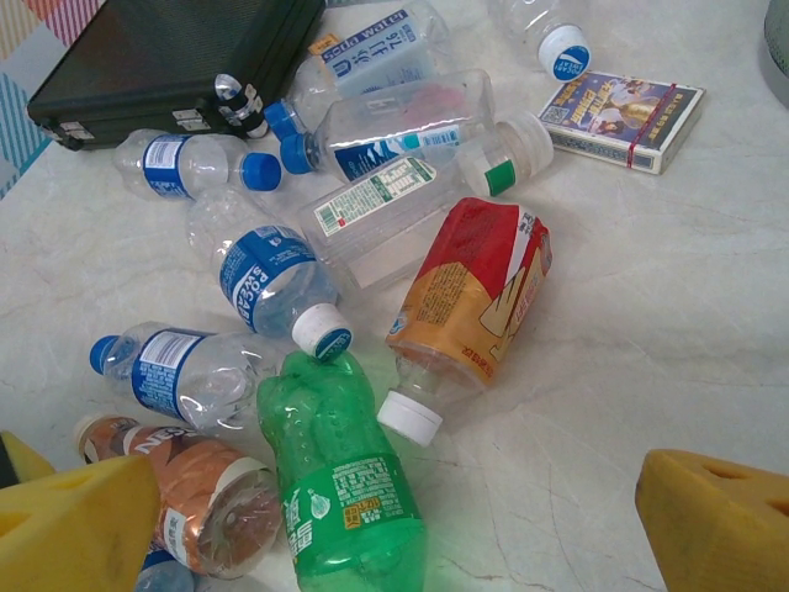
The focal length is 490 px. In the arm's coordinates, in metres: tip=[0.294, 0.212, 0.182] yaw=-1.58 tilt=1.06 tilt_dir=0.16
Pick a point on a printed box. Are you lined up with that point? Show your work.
Printed box: pixel (623, 117)
Going straight down, the gripper lands at: (505, 557)
Error right in the image ≈ 0.112 m
Error up in the image ≈ 0.244 m
Image right, in the arm's axes = (cos(yaw), sin(yaw)) = (cos(-1.58), sin(-1.58)) = (-0.009, -1.000)
Image up, in the arm's axes = (-sin(yaw), cos(yaw)) = (1.000, -0.009)
Move = error right * image right + error up * image up = 0.112 * (-0.009, -1.000) + 0.244 * (1.000, -0.009) = (0.243, -0.114) m
Goal = tip + move = (0.294, 0.212) + (0.243, -0.114) = (0.537, 0.098) m
Distance to move = sqrt(0.243^2 + (-0.114)^2) = 0.268 m
Lined up (within 0.02 m)? 0.268 >= 0.02, so no
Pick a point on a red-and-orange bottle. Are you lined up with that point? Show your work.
Red-and-orange bottle: pixel (475, 302)
Going straight down, the gripper lands at: (505, 557)
Error right in the image ≈ 0.007 m (measured parallel to the ground, though from here the point appears left of the landing spot)
Error up in the image ≈ 0.106 m
Image right, in the arm's axes = (cos(yaw), sin(yaw)) = (cos(-1.58), sin(-1.58)) = (-0.009, -1.000)
Image up, in the arm's axes = (-sin(yaw), cos(yaw)) = (1.000, -0.009)
Move = error right * image right + error up * image up = 0.007 * (-0.009, -1.000) + 0.106 * (1.000, -0.009) = (0.106, -0.008) m
Goal = tip + move = (0.294, 0.212) + (0.106, -0.008) = (0.400, 0.204) m
Distance to move = sqrt(0.106^2 + (-0.008)^2) = 0.106 m
Lined up (within 0.02 m)? 0.106 >= 0.02, so no
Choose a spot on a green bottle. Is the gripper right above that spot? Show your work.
Green bottle: pixel (339, 493)
Going straight down, the gripper lands at: (505, 557)
Error right in the image ≈ -0.060 m
Error up in the image ≈ 0.022 m
Image right, in the arm's axes = (cos(yaw), sin(yaw)) = (cos(-1.58), sin(-1.58)) = (-0.009, -1.000)
Image up, in the arm's axes = (-sin(yaw), cos(yaw)) = (1.000, -0.009)
Move = error right * image right + error up * image up = -0.060 * (-0.009, -1.000) + 0.022 * (1.000, -0.009) = (0.023, 0.060) m
Goal = tip + move = (0.294, 0.212) + (0.023, 0.060) = (0.317, 0.272) m
Distance to move = sqrt(0.023^2 + 0.060^2) = 0.064 m
Lined up (within 0.02 m)? 0.064 >= 0.02, so no
